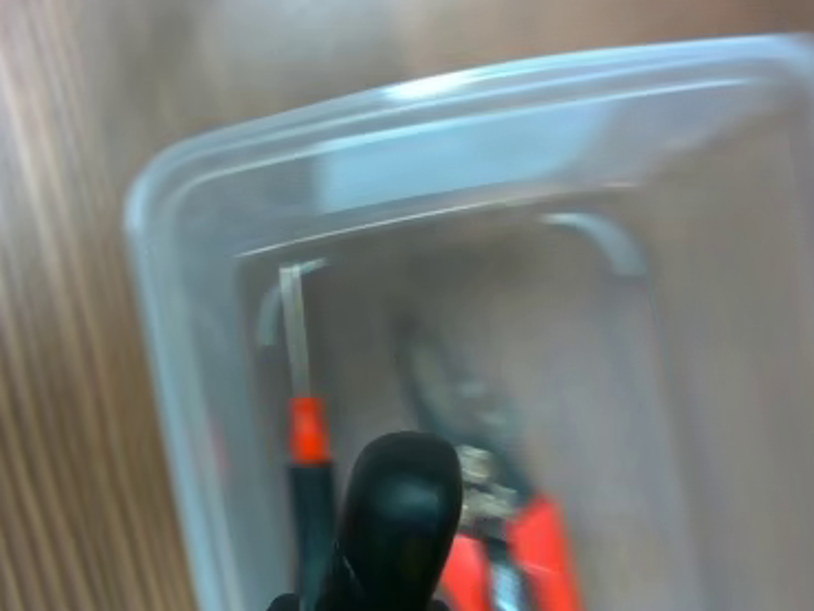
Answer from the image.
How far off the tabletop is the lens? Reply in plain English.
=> It's 27.0cm up.
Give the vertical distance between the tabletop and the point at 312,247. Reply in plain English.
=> Its height is 0.0cm.
